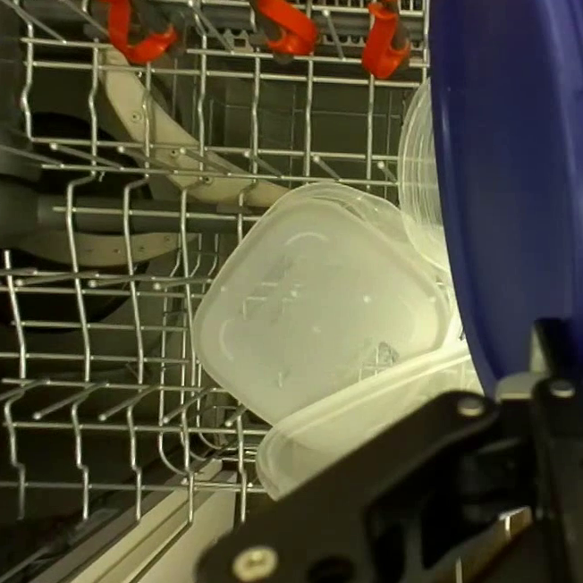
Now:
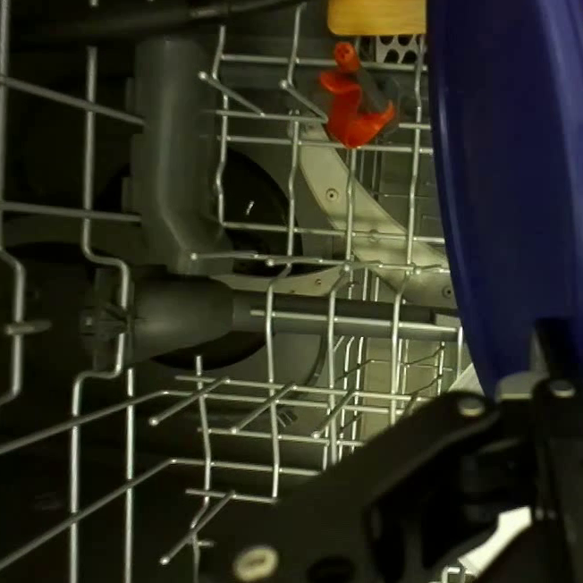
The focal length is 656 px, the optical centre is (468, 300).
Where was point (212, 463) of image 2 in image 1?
[27, 355]
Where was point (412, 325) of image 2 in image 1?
[197, 215]
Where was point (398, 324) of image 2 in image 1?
[185, 214]
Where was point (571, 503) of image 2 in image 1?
on the gripper
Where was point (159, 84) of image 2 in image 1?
out of view
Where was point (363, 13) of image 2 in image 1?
out of view
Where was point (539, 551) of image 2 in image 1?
on the gripper
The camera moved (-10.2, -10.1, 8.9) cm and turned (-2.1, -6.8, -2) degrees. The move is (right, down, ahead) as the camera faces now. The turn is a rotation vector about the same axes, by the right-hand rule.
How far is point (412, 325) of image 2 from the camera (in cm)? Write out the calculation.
Match in image 1: (197, 215)
Lens distortion: small
Without the rotation = (197, 215) rotated by (2.1, 6.8, 2) degrees = (286, 187)
Parallax in y = 187 - 325 = -138 px
Pixels from centre = 187 - 300 = -113 px
Depth = (focal length × move down - pixels from centre × move ahead) / parallax = (656 × (-10.1) - (-113) × 8.9) / (-138) = (-6625.6 - (-1005.7)) / (-138) = -5619.9 / (-138) = 40.7 cm
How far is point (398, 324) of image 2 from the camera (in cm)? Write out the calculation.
Match in image 1: (185, 214)
Lens distortion: small
Without the rotation = (185, 214) rotated by (2.1, 6.8, 2) degrees = (275, 185)
Parallax in y = 185 - 324 = -139 px
Pixels from centre = 185 - 300 = -115 px
Depth = (focal length × move down - pixels from centre × move ahead) / parallax = (656 × (-10.1) - (-115) × 8.9) / (-139) = (-6625.6 - (-1023.5)) / (-139) = -5602.1 / (-139) = 40.3 cm
